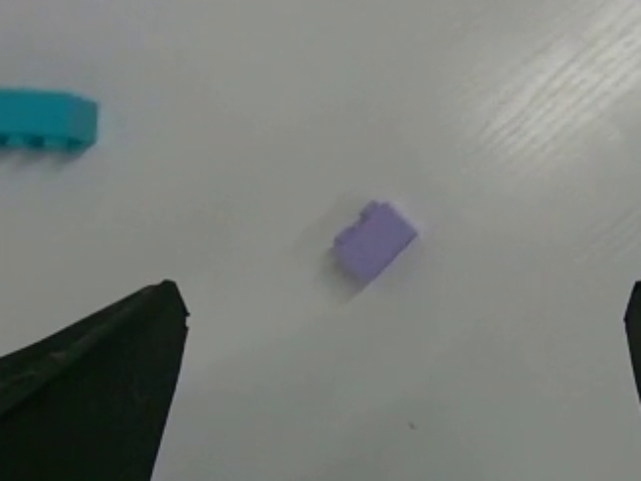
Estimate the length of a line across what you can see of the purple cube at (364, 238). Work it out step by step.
True span ≈ 2.5 cm
Endpoints: (350, 224), (391, 264)
Span in the image = √((391 − 350)² + (264 − 224)²) = 57 px
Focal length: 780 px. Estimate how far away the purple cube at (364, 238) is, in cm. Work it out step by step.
Distance = focal length × true span ÷ span in the image = 780 × 2.5 ÷ 57 = 34.2 cm
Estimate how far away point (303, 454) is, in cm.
35.4
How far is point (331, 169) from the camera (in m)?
0.358
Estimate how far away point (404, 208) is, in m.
0.357
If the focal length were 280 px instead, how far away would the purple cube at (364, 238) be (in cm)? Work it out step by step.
Distance = focal length × true span ÷ span in the image = 280 × 2.5 ÷ 57 = 12.3 cm
